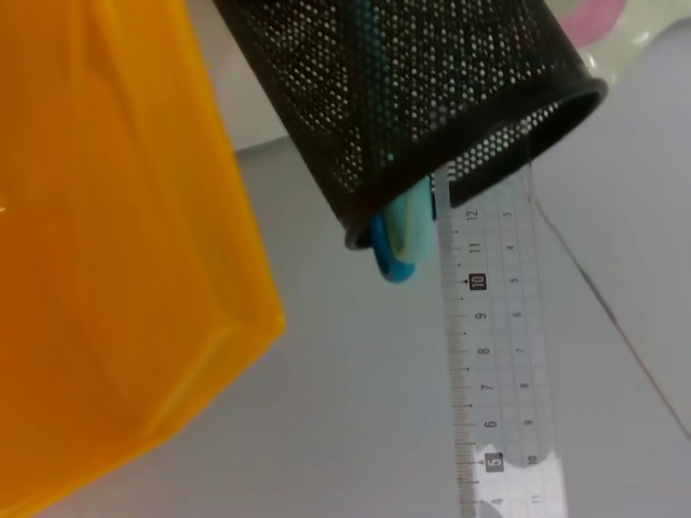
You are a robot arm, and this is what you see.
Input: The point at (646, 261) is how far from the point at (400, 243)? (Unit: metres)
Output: Approx. 0.402 metres
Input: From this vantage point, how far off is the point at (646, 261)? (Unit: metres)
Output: Approx. 0.511 metres
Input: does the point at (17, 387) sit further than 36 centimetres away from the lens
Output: No
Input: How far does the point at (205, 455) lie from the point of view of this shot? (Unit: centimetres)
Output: Approx. 31.3 centimetres
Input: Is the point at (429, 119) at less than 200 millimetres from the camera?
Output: Yes
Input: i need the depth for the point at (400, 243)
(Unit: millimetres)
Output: Approx. 172 millimetres
